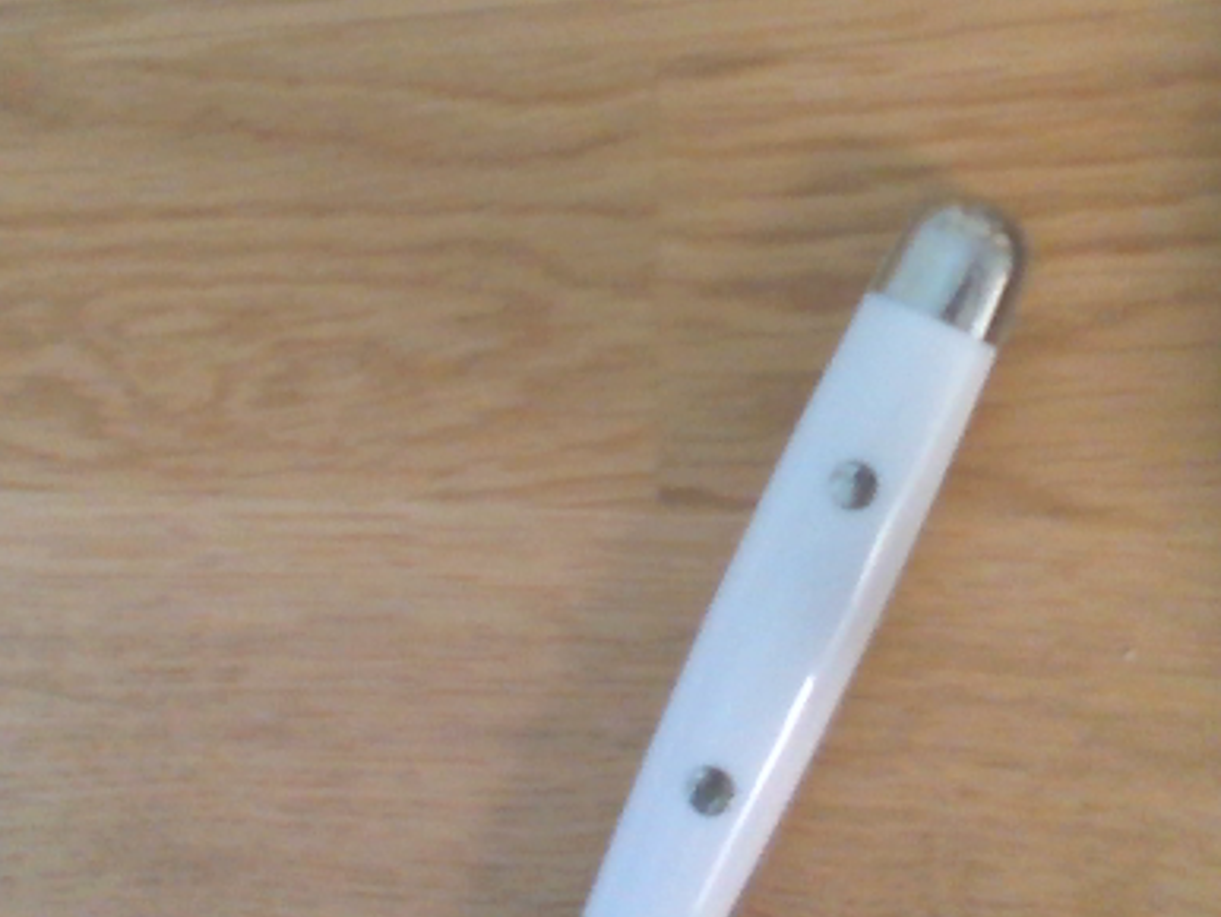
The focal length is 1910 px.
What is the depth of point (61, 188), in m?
0.219
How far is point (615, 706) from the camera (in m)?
0.206
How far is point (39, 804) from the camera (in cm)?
21.4
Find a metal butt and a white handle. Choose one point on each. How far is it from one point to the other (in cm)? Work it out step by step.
Metal butt: at (960, 267), depth ≈ 19.3 cm
White handle: at (795, 624), depth ≈ 19.1 cm
Difference across the image ≈ 3.9 cm
Depth difference = 19.3 - 19.1 = 0.2 cm
Distance = √(difference across the image² + depth difference²) = √(3.9² + 0.2²) = 3.9 cm
